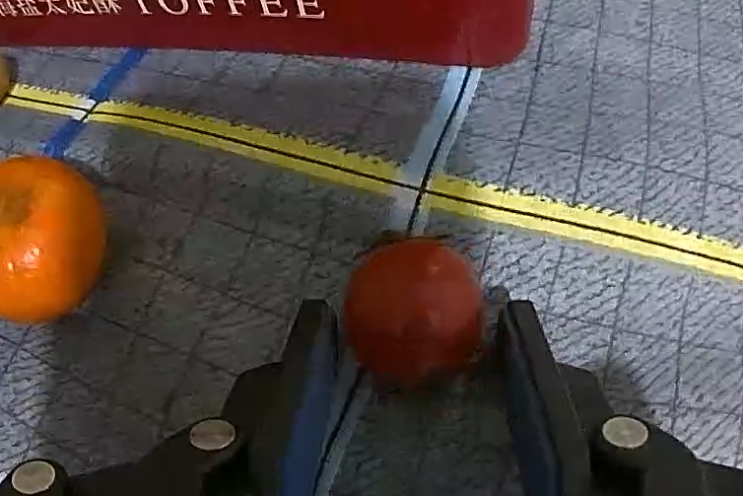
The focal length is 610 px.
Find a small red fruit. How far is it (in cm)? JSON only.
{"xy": [413, 309], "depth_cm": 10.9}
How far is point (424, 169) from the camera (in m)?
0.150
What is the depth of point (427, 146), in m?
0.154
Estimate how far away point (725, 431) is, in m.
0.112
